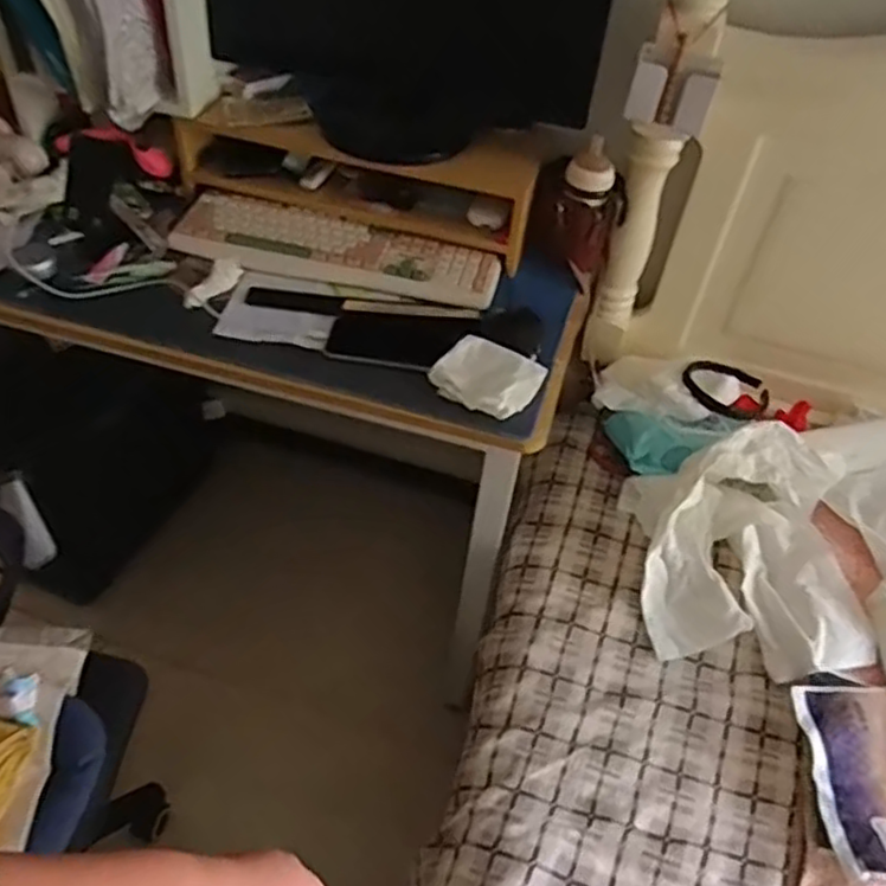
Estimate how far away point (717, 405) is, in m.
1.148
